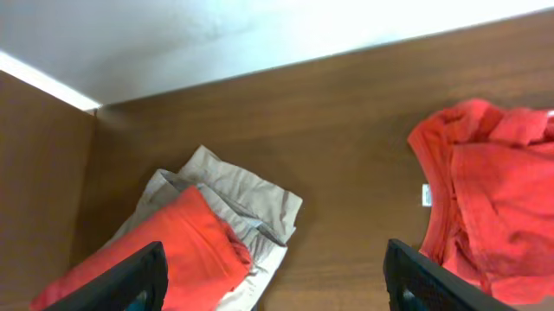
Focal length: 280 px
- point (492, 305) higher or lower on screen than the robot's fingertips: lower
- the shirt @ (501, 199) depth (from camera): 37.4 cm
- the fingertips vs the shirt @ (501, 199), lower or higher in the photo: lower
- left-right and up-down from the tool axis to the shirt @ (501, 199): right by 30.1 cm; down by 14.5 cm
